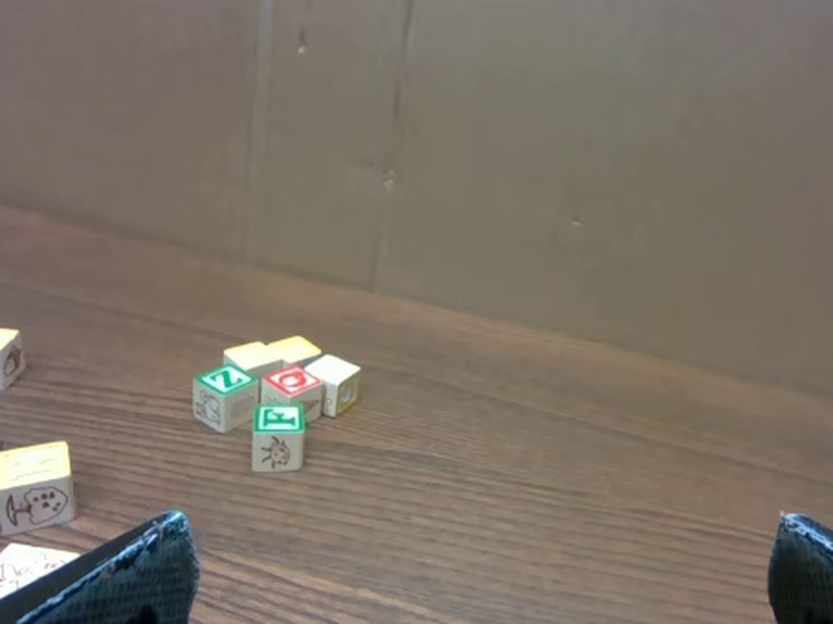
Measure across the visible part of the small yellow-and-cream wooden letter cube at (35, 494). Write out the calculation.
Actual size ≈ 4.1 cm
Endpoints: (27, 448), (41, 528)
Apparent size = sqrt((41 - 27)^2 + (528 - 448)^2) = 81 px
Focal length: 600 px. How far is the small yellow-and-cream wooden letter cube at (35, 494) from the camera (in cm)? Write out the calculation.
Distance from the camera = focal length * actual size / apparent size = 600 * 4.1 / 81 = 30.4 cm
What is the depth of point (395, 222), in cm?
61.7
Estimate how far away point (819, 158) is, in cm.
53.7
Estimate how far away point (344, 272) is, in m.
0.647
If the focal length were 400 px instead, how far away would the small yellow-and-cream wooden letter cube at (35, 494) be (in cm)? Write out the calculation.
Distance from the camera = focal length * actual size / apparent size = 400 * 4.1 / 81 = 20.2 cm
